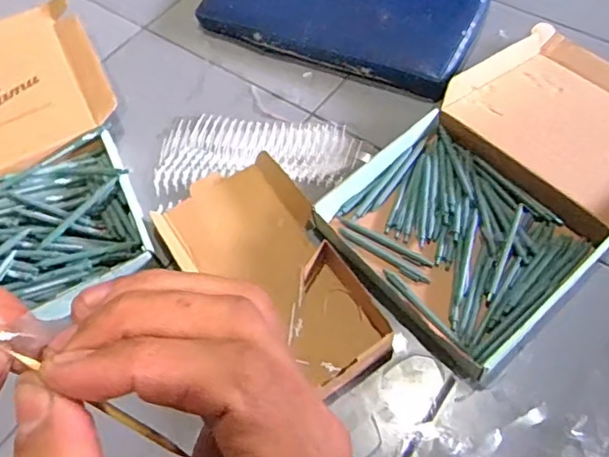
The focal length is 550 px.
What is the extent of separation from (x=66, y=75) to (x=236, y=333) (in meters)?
0.864

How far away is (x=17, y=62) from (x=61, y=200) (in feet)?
0.868

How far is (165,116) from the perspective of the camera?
3.016ft

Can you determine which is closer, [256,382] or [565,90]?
[256,382]

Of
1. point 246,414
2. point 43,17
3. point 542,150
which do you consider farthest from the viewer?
point 43,17

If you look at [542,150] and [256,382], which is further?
[542,150]

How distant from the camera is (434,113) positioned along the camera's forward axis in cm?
78.6

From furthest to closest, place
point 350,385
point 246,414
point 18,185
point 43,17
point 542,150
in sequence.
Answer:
point 43,17
point 18,185
point 542,150
point 350,385
point 246,414

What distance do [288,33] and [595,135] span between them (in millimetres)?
536

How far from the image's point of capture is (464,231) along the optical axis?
724 mm

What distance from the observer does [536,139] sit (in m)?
0.753

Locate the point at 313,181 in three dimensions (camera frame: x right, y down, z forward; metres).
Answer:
(0.014, -0.071, 0.820)

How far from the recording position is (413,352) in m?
0.665

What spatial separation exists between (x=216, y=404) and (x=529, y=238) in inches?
26.99

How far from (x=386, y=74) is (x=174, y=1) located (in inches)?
18.51

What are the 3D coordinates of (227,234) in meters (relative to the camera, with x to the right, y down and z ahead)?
(-0.105, 0.008, 0.777)

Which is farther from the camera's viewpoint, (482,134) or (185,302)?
(482,134)

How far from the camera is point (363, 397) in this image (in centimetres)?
66.0

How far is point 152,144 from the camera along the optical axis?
89.6 centimetres

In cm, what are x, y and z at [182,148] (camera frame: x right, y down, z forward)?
(-19.1, -12.7, 88.5)

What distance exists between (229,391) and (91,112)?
0.816 metres

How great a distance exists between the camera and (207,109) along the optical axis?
0.919 meters

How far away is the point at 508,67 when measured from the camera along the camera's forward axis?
84.0 cm
